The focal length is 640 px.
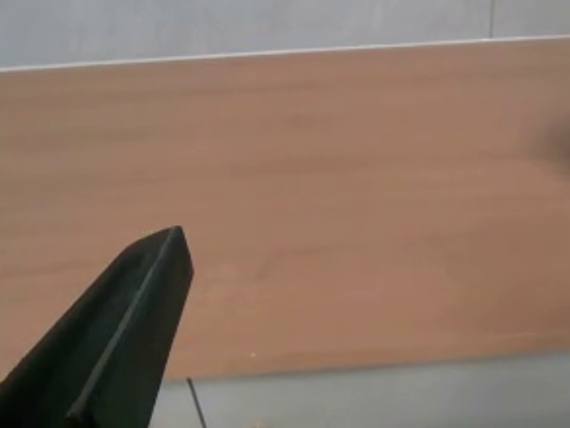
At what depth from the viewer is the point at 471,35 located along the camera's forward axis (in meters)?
0.907

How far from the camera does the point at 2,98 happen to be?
86.2 cm

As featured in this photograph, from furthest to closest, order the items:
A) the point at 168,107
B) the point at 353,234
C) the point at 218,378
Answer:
the point at 168,107
the point at 353,234
the point at 218,378

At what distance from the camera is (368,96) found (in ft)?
2.534

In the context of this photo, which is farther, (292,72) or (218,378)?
(292,72)

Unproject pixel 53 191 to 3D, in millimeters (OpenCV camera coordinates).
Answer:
(-215, -19, 635)

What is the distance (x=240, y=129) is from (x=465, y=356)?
1.318 ft

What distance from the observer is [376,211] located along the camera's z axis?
54.6cm

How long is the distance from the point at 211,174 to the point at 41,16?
1.433 feet

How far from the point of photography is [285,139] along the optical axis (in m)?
0.685

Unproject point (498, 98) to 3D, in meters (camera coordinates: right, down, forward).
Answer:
(0.254, -0.138, 0.735)

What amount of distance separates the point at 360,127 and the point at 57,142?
1.076ft

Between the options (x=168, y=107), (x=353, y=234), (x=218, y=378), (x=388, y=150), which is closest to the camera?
(x=218, y=378)

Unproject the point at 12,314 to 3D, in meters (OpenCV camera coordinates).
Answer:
(-0.194, 0.073, 0.483)

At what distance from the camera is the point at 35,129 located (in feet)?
2.520

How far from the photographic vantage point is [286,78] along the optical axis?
0.846 metres

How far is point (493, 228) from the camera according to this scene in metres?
0.504

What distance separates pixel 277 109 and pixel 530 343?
0.448m

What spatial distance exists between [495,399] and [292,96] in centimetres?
46.9

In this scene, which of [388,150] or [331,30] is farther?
[331,30]

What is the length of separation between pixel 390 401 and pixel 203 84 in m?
0.533

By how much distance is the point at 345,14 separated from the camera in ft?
2.948

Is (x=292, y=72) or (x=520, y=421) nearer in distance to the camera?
(x=520, y=421)
